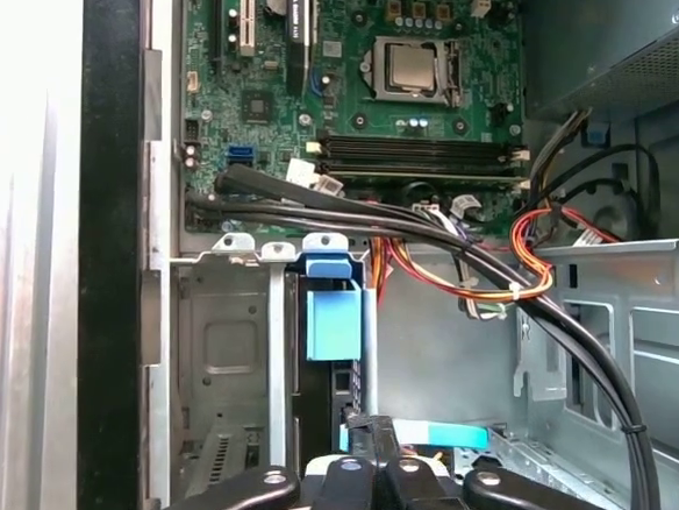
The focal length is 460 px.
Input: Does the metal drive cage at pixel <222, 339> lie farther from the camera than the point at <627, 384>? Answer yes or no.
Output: yes
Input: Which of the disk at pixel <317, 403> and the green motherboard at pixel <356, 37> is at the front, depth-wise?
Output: the disk
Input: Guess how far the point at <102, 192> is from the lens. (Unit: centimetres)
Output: 14.6 cm
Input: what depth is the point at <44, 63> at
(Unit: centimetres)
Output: 31.0 cm
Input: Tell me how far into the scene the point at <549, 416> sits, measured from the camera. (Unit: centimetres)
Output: 31.3 cm
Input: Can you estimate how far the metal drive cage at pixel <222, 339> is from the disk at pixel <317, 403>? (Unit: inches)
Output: 6.2 in
